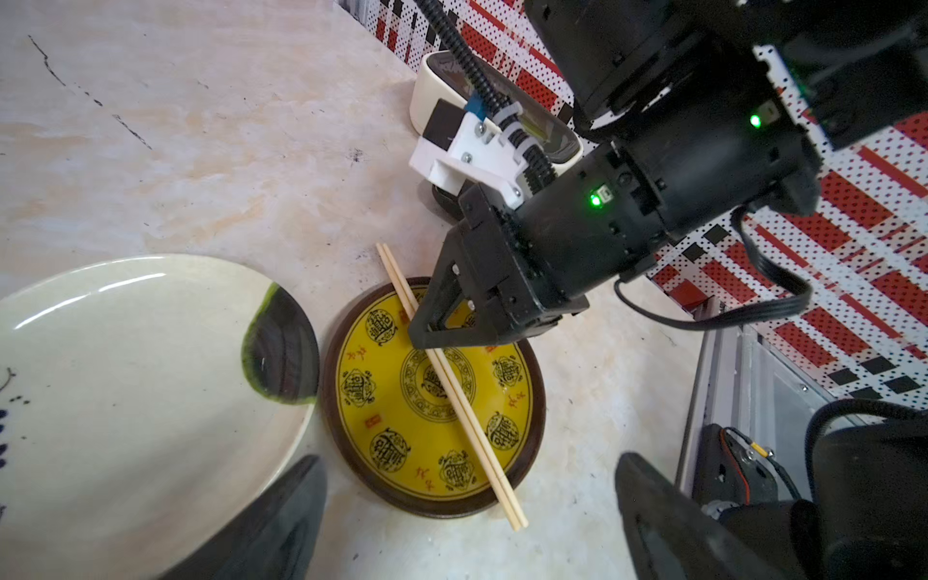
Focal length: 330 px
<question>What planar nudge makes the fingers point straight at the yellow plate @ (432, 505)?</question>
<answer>0.8 inches left; 3.7 inches down</answer>
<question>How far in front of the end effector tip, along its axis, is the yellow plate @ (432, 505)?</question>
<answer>Roughly 1.9 inches</answer>
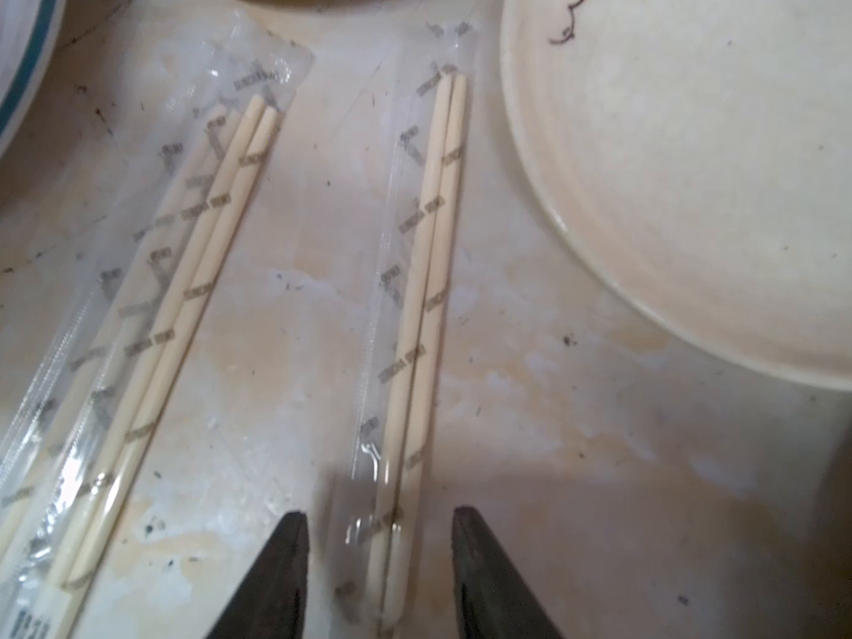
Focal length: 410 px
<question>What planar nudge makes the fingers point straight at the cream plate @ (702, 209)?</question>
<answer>3.5 inches right; 2.4 inches up</answer>
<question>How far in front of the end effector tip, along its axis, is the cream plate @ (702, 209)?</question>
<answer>Roughly 2.0 inches</answer>
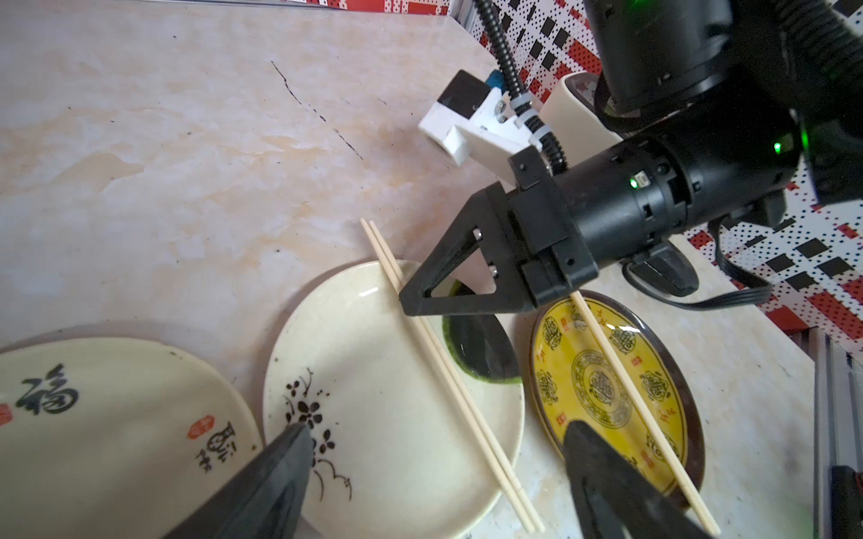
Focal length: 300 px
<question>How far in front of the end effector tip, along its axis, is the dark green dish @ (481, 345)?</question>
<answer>Roughly 4.1 inches</answer>
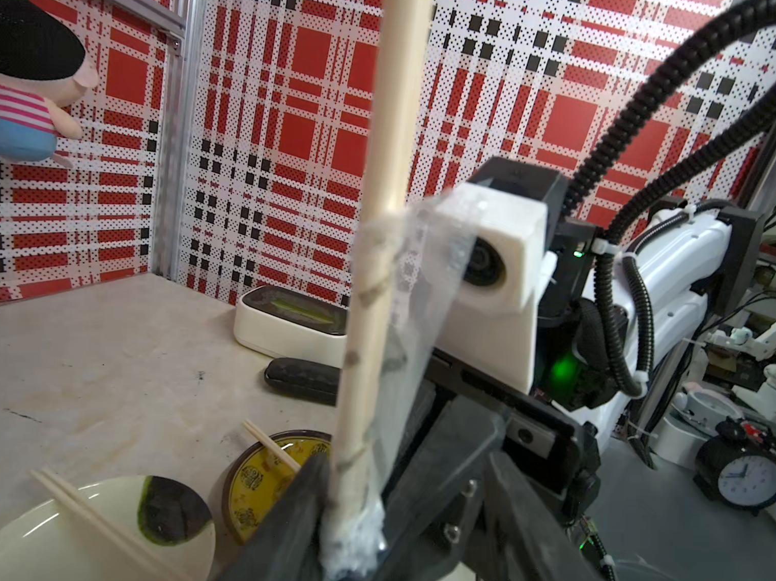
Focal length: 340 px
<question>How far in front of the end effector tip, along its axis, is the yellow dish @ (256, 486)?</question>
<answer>Roughly 6.1 inches</answer>
